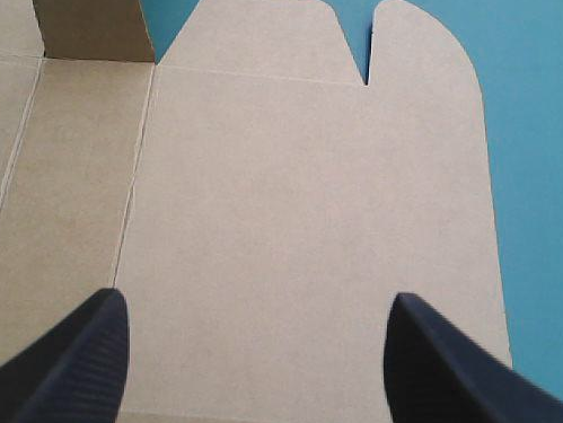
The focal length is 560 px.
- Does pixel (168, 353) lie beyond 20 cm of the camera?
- yes
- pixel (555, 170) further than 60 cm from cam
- no
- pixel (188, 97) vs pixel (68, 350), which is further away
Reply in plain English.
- My answer is pixel (188, 97).
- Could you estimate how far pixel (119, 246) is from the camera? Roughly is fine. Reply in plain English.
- Roughly 41 cm.
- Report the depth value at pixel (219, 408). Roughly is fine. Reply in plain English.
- 37 cm or so.
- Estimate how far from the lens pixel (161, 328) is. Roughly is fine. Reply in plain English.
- Somewhere near 39 cm.
